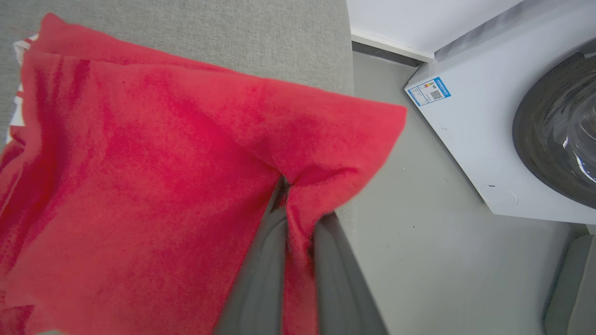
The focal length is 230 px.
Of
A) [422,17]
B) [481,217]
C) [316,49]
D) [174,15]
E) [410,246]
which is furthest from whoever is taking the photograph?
[481,217]

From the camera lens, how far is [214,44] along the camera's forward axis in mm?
195

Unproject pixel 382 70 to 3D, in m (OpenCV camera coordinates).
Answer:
(0.249, -0.272, 0.652)

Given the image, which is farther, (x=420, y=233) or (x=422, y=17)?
(x=420, y=233)

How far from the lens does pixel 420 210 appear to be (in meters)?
0.642

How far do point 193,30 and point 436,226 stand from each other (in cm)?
74.4

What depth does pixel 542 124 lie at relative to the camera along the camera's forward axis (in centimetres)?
44.4

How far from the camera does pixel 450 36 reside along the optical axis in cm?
56.2

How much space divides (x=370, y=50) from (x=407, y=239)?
1.723 ft

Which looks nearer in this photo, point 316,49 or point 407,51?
point 316,49

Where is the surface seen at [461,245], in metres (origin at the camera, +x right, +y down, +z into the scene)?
(0.506, 0.250, 0.676)

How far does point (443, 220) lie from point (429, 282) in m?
0.183

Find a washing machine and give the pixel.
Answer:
(470, 130)

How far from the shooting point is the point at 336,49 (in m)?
0.251

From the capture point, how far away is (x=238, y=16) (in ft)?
0.684

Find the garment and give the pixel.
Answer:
[139, 163]

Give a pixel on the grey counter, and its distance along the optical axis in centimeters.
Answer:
(279, 28), 22.4 centimeters

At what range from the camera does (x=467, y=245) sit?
683mm

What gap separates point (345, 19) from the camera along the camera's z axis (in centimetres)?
26.4

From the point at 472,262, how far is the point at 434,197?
0.796ft
